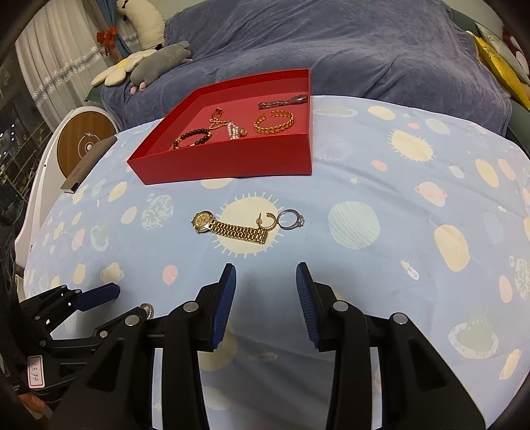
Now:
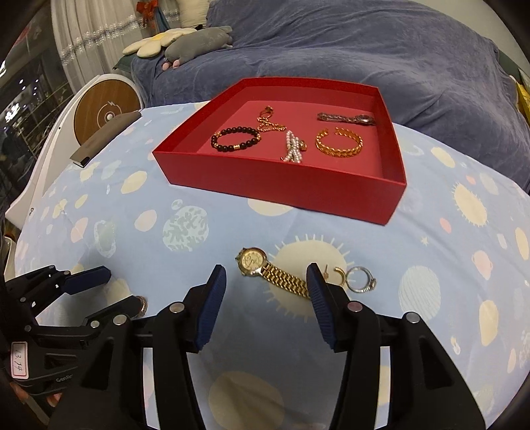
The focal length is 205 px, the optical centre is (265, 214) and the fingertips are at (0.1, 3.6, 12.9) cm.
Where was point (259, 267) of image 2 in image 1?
[207, 224]
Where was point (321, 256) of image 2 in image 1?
[255, 207]
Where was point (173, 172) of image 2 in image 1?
[146, 175]
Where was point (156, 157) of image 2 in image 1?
[132, 166]
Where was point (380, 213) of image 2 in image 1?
[303, 165]
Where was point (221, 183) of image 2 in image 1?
[181, 173]
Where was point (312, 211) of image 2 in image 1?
[249, 177]
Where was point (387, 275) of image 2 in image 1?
[315, 212]
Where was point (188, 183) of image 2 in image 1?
[158, 180]
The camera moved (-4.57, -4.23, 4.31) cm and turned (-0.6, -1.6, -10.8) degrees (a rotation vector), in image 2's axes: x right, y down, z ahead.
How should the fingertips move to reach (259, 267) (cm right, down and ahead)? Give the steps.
Same point in image 1: (207, 224)
Lens distortion: small
With the camera's turn undone = (207, 224) rotated by (0.6, 1.6, 10.8) degrees = (212, 211)
Disparity in y = 211 − 267 = -56 px
Pixels from centre = 211 − 214 = -3 px
Depth = (focal length × move down − pixels from centre × move ahead) ÷ disparity = (205 × (-4.23) − (-3) × 4.31) ÷ (-56) = (-867.15 − (-12.93)) ÷ (-56) = -854.22 ÷ (-56) = 15.3 cm
Right of the camera = (x − centre x) × depth ÷ focal length = (259 − 265) × 15.3 ÷ 205 = -0.4 cm
Down from the camera = (y − centre y) × depth ÷ focal length = (267 − 214) × 15.3 ÷ 205 = 4.0 cm
From the fingertips = (right, down, depth) − fingertips = (-0.4, 4.0, 15.3) − (0.1, 3.6, 12.9) = (-0.5, 0.4, 2.4) cm
Is that point where the fingertips would close? no
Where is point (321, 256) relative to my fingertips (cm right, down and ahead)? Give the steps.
Same point in image 1: (255, 207)
Lens distortion: small
With the camera's turn undone = (255, 207) rotated by (0.6, 1.6, 10.8) degrees = (262, 204)
Disparity in x = 262 − 321 = -59 px
Pixels from centre = 262 − 265 = -3 px
Depth = (focal length × move right − pixels from centre × move ahead) ÷ disparity = (205 × (-4.57) − (-3) × 4.31) ÷ (-59) = (-936.85 − (-12.93)) ÷ (-59) = -923.92 ÷ (-59) = 15.7 cm
Right of the camera ≈ 4.5 cm
Down from the camera ≈ 3.3 cm
From the fingertips = (right, down, depth) − fingertips = (4.5, 3.3, 15.7) − (0.1, 3.6, 12.9) = (4.4, -0.3, 2.8) cm
Is that point where the fingertips would close? no
